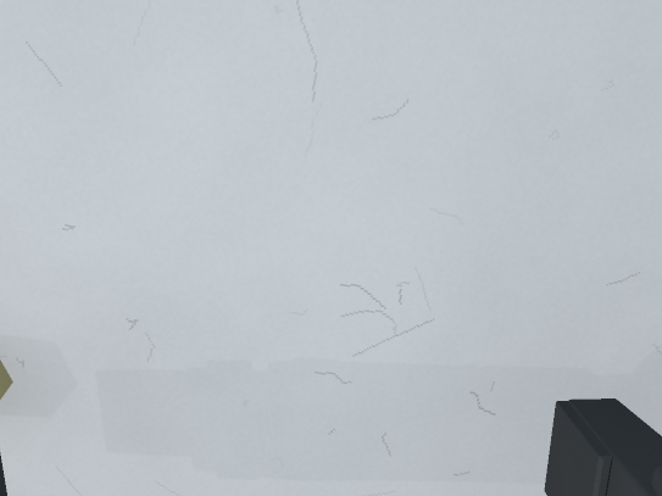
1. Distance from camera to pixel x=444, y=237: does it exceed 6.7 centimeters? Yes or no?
Yes
